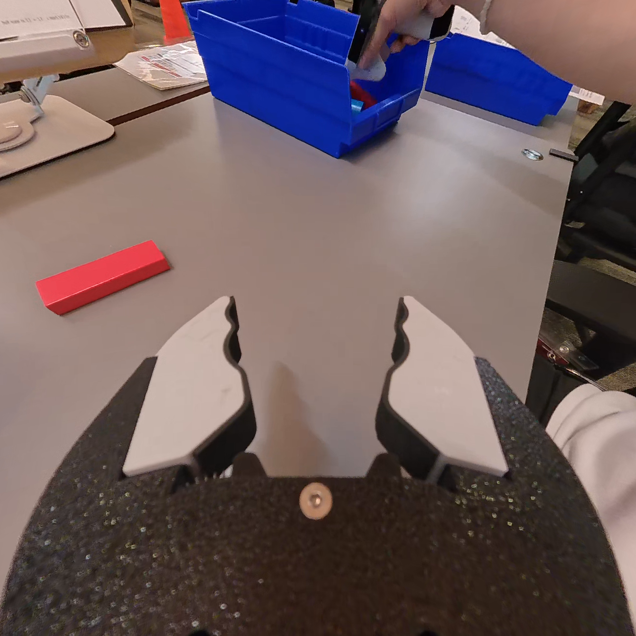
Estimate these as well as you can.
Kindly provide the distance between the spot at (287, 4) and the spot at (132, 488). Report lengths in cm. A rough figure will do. Approx. 71 centimeters.
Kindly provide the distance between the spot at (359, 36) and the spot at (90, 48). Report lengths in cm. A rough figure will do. Approx. 31 centimeters.
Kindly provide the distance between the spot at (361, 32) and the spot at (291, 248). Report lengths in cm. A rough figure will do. Approx. 31 centimeters.
